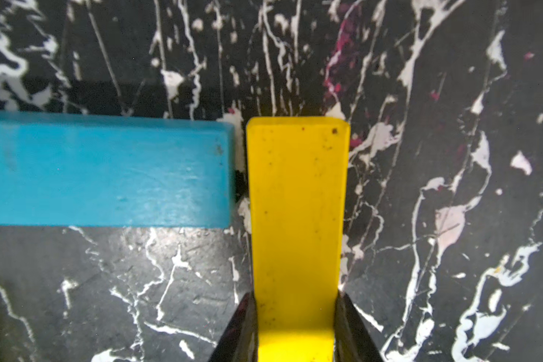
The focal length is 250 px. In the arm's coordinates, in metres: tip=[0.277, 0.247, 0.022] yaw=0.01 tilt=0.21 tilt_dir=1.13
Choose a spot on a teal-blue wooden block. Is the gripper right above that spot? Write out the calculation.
Teal-blue wooden block: at (44, 168)
Spot straight below the gripper: (301, 304)
Error right in the picture ~ -0.071 m
Error up in the picture ~ 0.055 m
Picture right, in the arm's axes = (cos(yaw), sin(yaw)) = (cos(0.01), sin(0.01)) = (1.000, 0.010)
Picture up, in the arm's axes = (-sin(yaw), cos(yaw)) = (-0.010, 1.000)
Move = error right * picture right + error up * picture up = -0.071 * (1.000, 0.010) + 0.055 * (-0.010, 1.000) = (-0.072, 0.054) m
Goal = tip + move = (0.277, 0.247) + (-0.072, 0.054) = (0.205, 0.301) m
Distance to move = sqrt((-0.072)**2 + 0.054**2) = 0.090 m
Lined up (within 0.02 m)? 0.090 >= 0.02, so no
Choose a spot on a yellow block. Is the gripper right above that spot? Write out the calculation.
Yellow block: at (298, 148)
Spot straight below the gripper: (301, 304)
Error right in the picture ~ -0.002 m
Error up in the picture ~ 0.059 m
Picture right, in the arm's axes = (cos(yaw), sin(yaw)) = (cos(0.01), sin(0.01)) = (1.000, 0.010)
Picture up, in the arm's axes = (-sin(yaw), cos(yaw)) = (-0.010, 1.000)
Move = error right * picture right + error up * picture up = -0.002 * (1.000, 0.010) + 0.059 * (-0.010, 1.000) = (-0.003, 0.059) m
Goal = tip + move = (0.277, 0.247) + (-0.003, 0.059) = (0.274, 0.306) m
Distance to move = sqrt((-0.003)**2 + 0.059**2) = 0.059 m
Lined up (within 0.02 m)? 0.059 >= 0.02, so no
